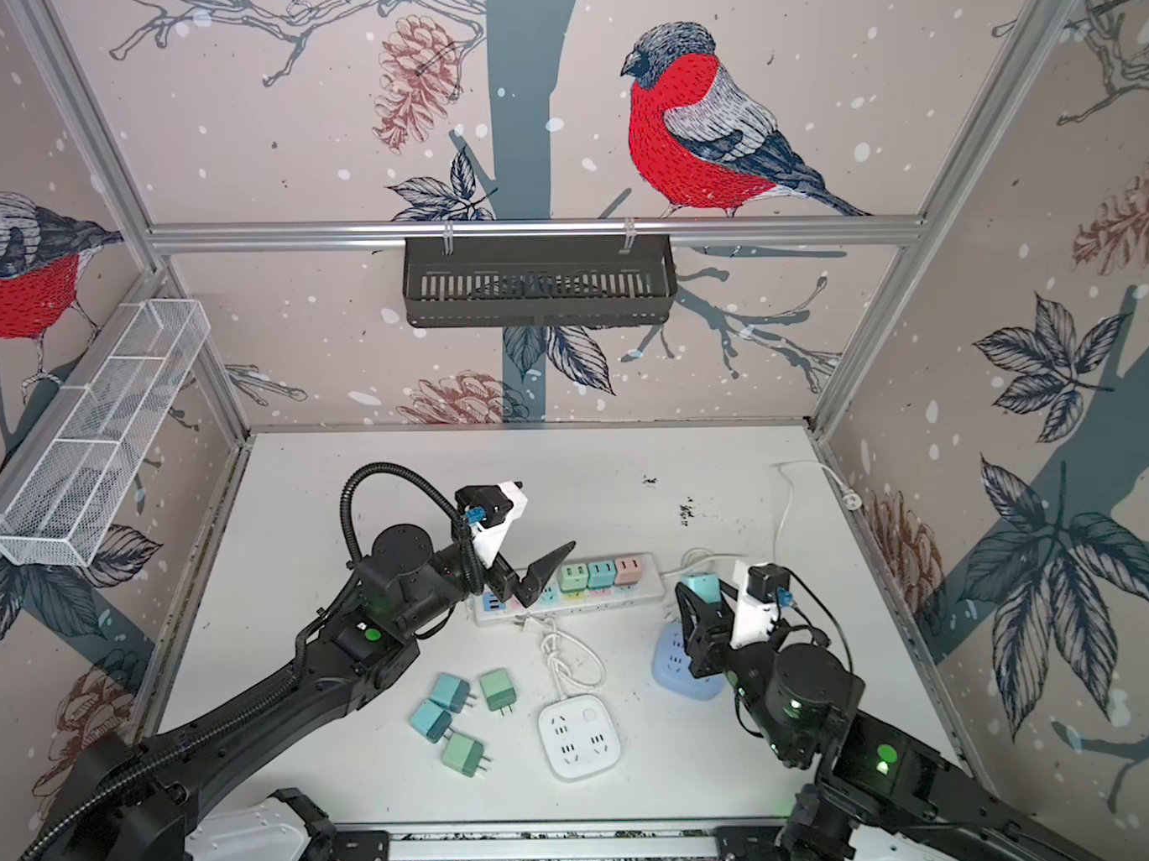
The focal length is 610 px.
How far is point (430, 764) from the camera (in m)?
0.832
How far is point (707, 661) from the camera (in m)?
0.640
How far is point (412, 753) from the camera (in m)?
0.834
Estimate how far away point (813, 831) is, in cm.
65.0
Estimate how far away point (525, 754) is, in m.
0.831
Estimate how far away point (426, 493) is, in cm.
57.7
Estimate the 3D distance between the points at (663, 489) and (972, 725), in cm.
56.7
